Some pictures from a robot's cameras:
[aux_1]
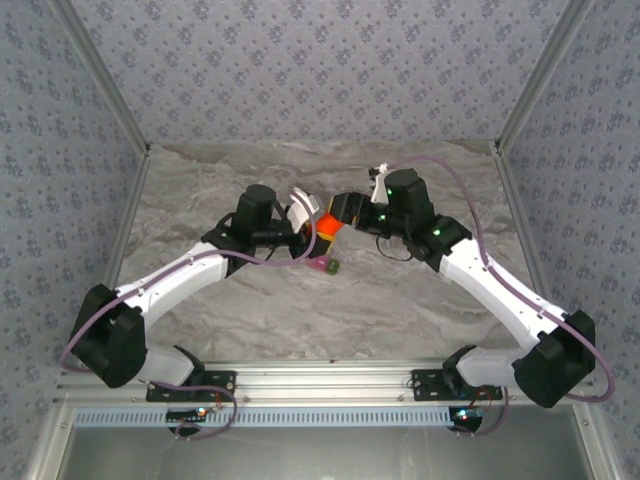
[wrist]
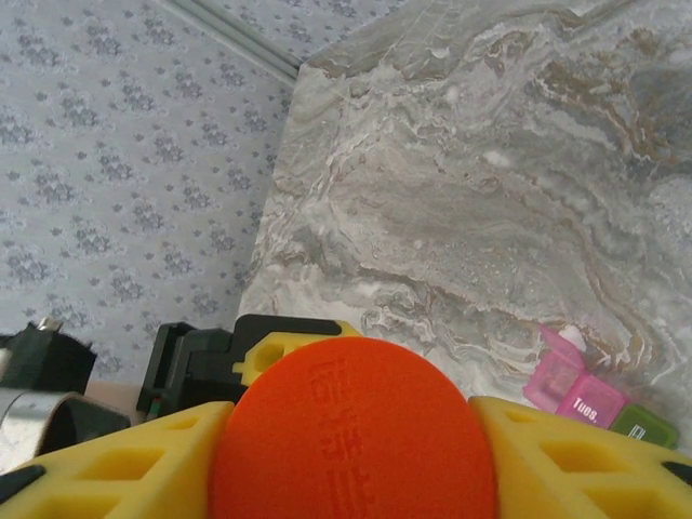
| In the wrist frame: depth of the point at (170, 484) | 63 mm |
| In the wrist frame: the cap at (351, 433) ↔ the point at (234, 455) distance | 21 mm |
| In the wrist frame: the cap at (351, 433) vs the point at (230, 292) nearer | the cap at (351, 433) |
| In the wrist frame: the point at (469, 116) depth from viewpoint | 439 mm |
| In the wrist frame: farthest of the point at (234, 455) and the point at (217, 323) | the point at (217, 323) |
